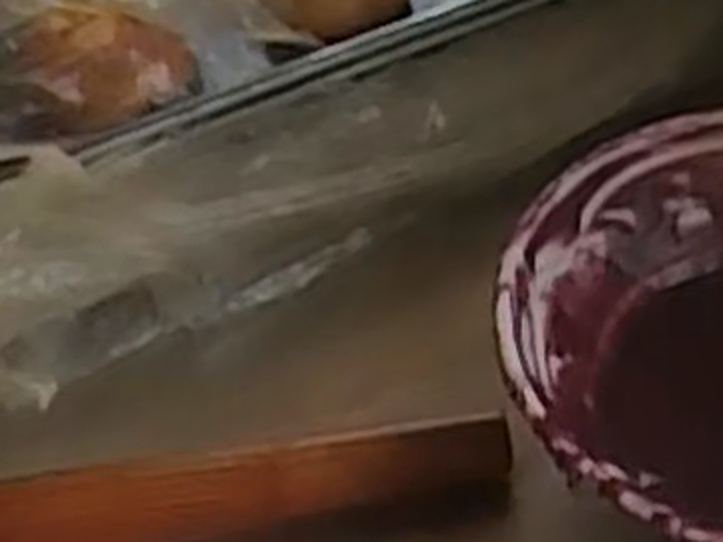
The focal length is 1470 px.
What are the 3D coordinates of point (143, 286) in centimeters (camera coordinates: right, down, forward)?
(-8.9, 0.6, 62.3)

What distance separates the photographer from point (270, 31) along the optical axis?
682 millimetres

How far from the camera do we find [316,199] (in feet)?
2.112

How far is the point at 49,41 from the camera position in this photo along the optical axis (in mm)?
688

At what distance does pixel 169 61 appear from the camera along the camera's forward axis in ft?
2.284

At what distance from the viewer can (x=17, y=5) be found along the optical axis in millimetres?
670

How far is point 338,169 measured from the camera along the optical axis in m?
0.644

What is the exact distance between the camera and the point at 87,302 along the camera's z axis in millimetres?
617

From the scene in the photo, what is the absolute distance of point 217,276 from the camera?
0.650 meters

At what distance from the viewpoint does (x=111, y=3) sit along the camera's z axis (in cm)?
67.1
